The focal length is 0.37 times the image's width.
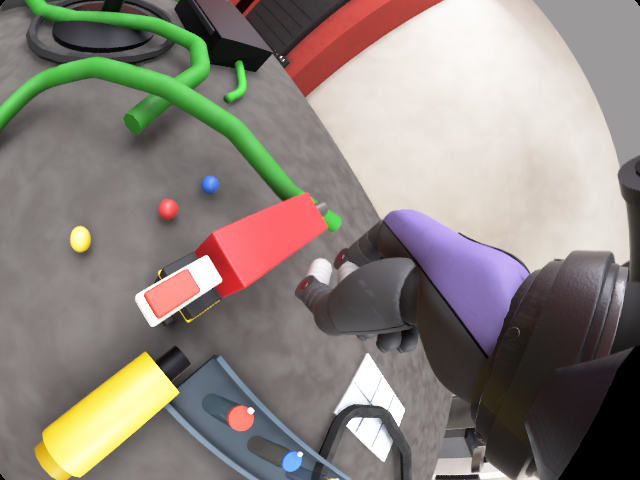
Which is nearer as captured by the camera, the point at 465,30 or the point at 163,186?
the point at 163,186

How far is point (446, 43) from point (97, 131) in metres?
2.607

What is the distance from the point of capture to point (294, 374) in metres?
0.308

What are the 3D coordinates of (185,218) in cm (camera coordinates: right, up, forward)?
(-17.6, 2.8, 27.8)

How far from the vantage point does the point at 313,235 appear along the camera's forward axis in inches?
10.10

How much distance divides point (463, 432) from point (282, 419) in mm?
1944

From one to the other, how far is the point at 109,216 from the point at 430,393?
2.879 feet

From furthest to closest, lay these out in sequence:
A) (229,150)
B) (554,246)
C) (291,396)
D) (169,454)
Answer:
(554,246) → (229,150) → (291,396) → (169,454)

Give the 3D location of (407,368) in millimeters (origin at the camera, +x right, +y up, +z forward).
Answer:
(231, -340, 540)

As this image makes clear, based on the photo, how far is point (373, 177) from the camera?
2417mm

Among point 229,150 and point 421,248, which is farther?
point 229,150

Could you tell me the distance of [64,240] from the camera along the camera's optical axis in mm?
148

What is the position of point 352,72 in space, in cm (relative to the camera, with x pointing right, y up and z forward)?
(33.9, 174.6, 205.1)

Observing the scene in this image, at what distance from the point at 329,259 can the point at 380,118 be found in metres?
2.166

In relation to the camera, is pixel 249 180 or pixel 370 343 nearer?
pixel 249 180

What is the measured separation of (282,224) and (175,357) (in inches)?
6.64

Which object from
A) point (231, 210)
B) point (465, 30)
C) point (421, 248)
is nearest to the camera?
point (421, 248)

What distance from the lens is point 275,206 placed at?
230mm

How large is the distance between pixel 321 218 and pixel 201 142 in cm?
24.5

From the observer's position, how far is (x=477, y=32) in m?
1.271

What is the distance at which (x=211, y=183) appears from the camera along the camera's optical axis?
0.987 feet

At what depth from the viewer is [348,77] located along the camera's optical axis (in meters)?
2.094

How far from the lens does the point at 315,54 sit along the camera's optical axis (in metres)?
1.691
